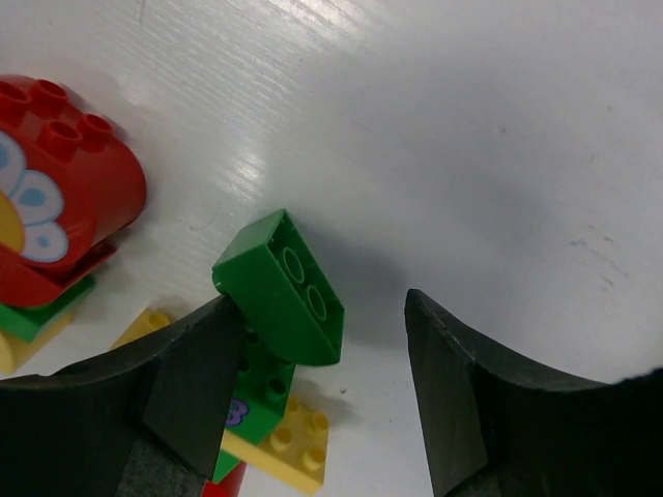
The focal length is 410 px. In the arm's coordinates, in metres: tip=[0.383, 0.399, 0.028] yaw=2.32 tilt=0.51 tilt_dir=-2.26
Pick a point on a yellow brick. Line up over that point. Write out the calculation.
Yellow brick: pixel (291, 455)
Where the gripper would land: (325, 296)
Gap right in the image ≈ -0.012 m
Gap up in the image ≈ -0.061 m
Image right, in the arm's axes = (cos(yaw), sin(yaw)) = (cos(2.32), sin(2.32)) = (-0.681, 0.732)
Image up, in the arm's axes = (-sin(yaw), cos(yaw)) = (-0.732, -0.681)
Move = gap right × image right + gap up × image up = -0.012 × (-0.681, 0.732) + (-0.061) × (-0.732, -0.681) = (0.053, 0.033) m
New position = tip + move = (0.383, 0.399) + (0.053, 0.033) = (0.436, 0.432) m
Length of the move = √(0.053² + 0.033²) = 0.062 m
Already lined up (within 0.02 m)? 0.062 ≥ 0.02, so no
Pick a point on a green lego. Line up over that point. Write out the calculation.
Green lego: pixel (267, 271)
Where the gripper would land: (325, 296)
Gap right in the image ≈ -0.015 m
Gap up in the image ≈ 0.021 m
Image right, in the arm's axes = (cos(yaw), sin(yaw)) = (cos(2.32), sin(2.32)) = (-0.681, 0.732)
Image up, in the arm's axes = (-sin(yaw), cos(yaw)) = (-0.732, -0.681)
Move = gap right × image right + gap up × image up = -0.015 × (-0.681, 0.732) + 0.021 × (-0.732, -0.681) = (-0.005, -0.025) m
New position = tip + move = (0.383, 0.399) + (-0.005, -0.025) = (0.378, 0.374) m
Length of the move = √((-0.005)² + (-0.025)²) = 0.025 m
Already lined up (within 0.02 m)? 0.025 ≥ 0.02, so no
